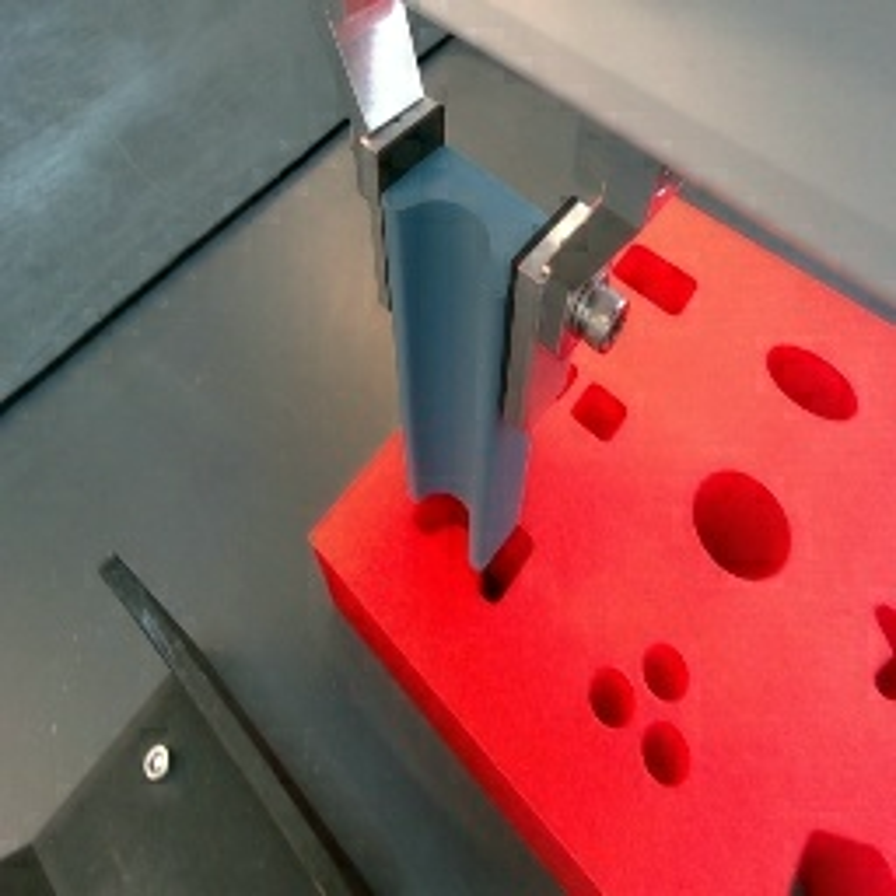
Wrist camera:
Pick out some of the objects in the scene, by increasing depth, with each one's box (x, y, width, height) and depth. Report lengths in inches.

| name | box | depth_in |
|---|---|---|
| red board with holes | [315, 203, 581, 693] | 7.3 |
| black metal bracket | [0, 556, 368, 340] | 8.2 |

